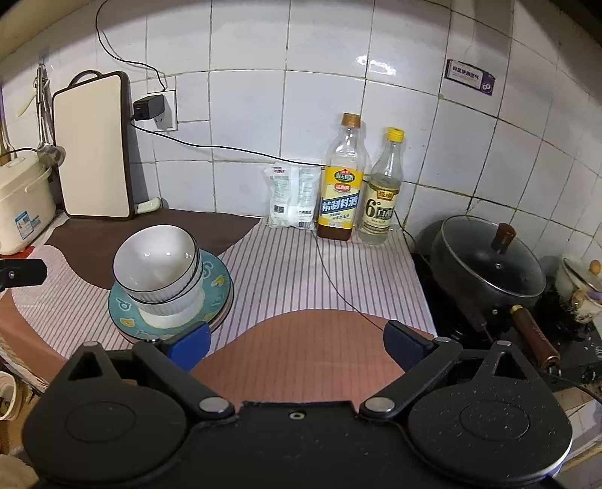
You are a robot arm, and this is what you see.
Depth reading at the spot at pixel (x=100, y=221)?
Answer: Approx. 603 mm
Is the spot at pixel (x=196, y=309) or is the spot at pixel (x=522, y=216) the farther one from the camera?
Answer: The spot at pixel (x=522, y=216)
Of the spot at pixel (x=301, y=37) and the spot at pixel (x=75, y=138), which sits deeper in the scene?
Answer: The spot at pixel (x=75, y=138)
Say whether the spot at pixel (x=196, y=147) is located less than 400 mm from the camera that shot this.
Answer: No
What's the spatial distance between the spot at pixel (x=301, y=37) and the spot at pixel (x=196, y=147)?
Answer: Approx. 332 mm
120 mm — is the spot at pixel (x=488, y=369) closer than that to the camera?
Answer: Yes
